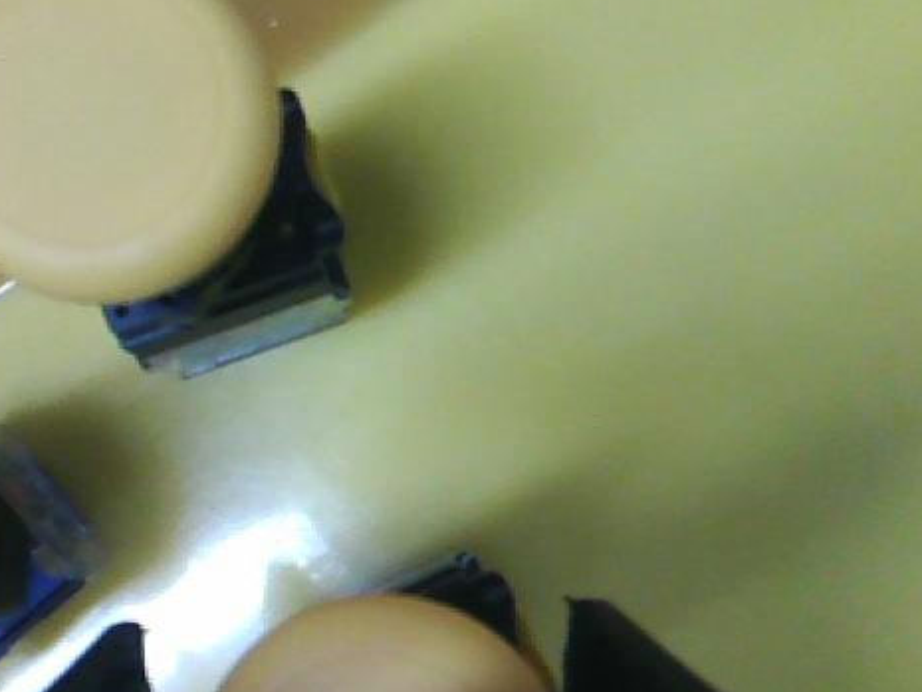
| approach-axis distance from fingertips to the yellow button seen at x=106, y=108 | 1.4 centimeters |
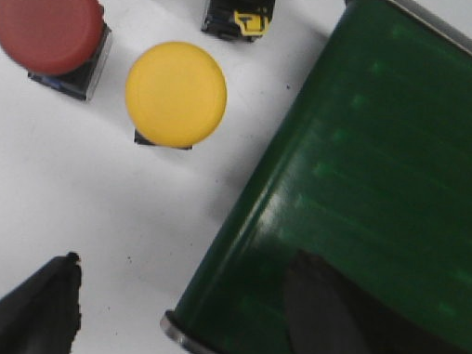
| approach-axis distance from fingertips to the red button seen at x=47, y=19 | 7.6 centimeters |
